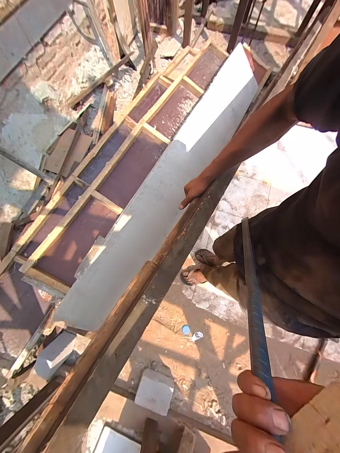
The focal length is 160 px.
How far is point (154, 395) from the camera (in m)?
0.94
